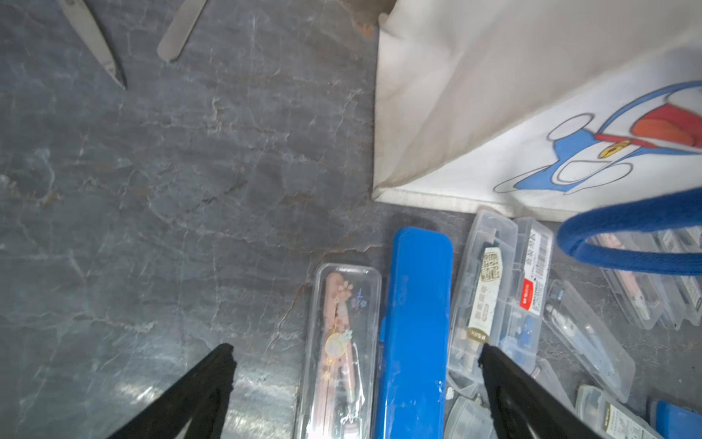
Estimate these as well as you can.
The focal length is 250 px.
**Guess how far the surface at (x=625, y=411) is from the lens. (Unit: centimetres) Just the number.**
24

**Quick one: depth of the surface at (x=235, y=115)? (Unit: centimetres) Just the number.**
16

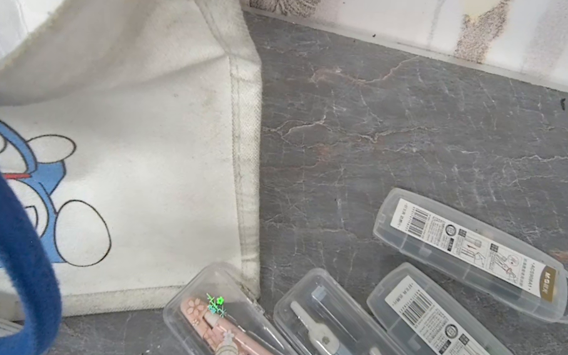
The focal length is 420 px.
**Guess how far the surface at (x=70, y=83) is from the lens. (Unit: centimetres) Just the number.**
12

**Quick one: depth of the surface at (x=413, y=164)? (Unit: centimetres) Just the number.**
36

